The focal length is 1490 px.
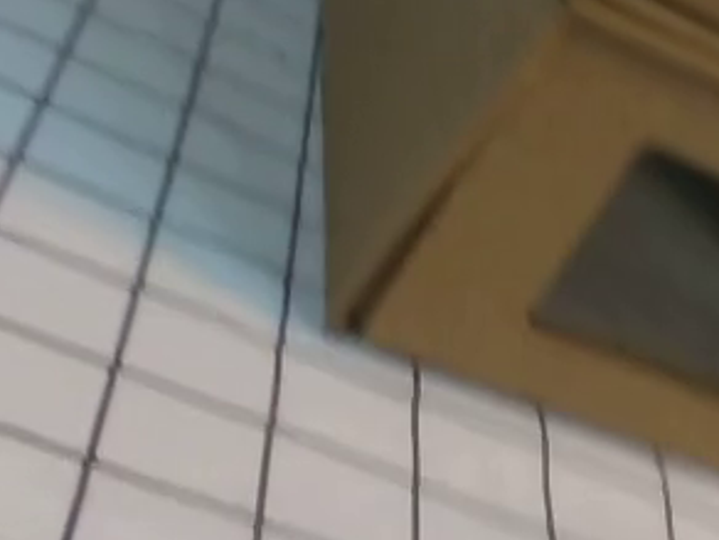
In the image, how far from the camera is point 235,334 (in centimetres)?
43.1

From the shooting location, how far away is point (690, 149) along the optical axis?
0.418 metres

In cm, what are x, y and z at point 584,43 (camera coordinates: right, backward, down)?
(6.0, -39.4, -6.0)

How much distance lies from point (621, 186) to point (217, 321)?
0.121m

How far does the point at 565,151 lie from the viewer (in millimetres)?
411

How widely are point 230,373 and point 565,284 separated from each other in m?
0.102

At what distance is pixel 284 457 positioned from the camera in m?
0.402

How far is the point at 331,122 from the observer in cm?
53.1

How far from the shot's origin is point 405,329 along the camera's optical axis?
450 millimetres

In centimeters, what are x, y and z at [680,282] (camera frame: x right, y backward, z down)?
(9.7, -44.6, 0.4)

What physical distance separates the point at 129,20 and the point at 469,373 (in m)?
0.179

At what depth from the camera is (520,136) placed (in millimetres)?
406

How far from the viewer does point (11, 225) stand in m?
0.421

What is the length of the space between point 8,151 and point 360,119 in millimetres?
118

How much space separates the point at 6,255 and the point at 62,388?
0.155 feet

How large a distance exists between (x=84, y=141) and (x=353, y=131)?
9.0cm

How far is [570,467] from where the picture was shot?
0.456 metres

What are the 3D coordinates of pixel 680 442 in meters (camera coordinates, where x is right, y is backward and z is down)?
(0.104, -0.486, 0.056)
